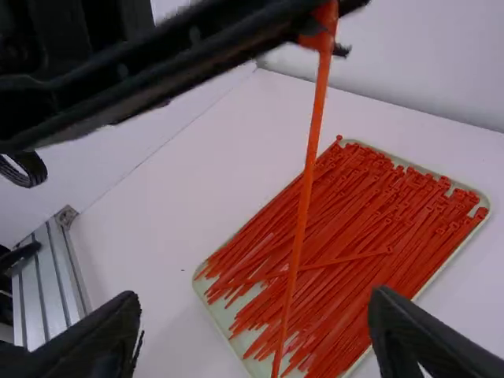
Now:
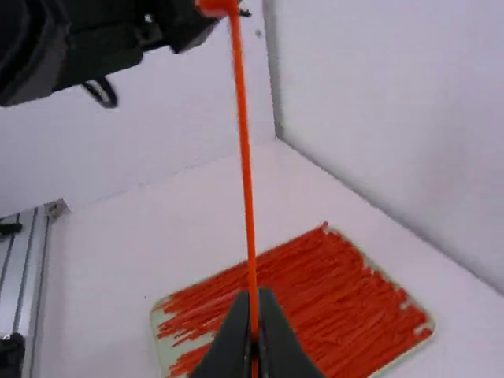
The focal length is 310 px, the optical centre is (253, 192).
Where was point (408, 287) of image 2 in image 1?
[447, 174]
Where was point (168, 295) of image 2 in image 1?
[205, 261]
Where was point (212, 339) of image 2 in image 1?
[261, 289]
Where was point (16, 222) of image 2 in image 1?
[33, 241]
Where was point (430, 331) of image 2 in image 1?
[486, 210]
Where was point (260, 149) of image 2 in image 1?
[245, 86]
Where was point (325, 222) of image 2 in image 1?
[339, 136]
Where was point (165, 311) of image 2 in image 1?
[207, 277]
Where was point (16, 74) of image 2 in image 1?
moved
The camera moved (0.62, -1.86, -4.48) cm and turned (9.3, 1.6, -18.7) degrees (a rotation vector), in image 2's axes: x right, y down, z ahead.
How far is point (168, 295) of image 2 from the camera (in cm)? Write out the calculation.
Same point in image 1: (205, 261)
Lens distortion: small
Corrected for the turn = (205, 261) rotated by (-9.3, -1.6, 18.7) degrees = (165, 294)
Shift in x = 165 - 168 = -3 px, too small to triangulate
Depth by eye: about 52.9 cm
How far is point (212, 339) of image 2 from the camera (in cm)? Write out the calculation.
Same point in image 1: (261, 289)
Lens distortion: small
Corrected for the turn = (261, 289) rotated by (-9.3, -1.6, 18.7) degrees = (211, 343)
Shift in y = 343 - 339 = 4 px, too small to triangulate
Depth by eye: about 46.1 cm
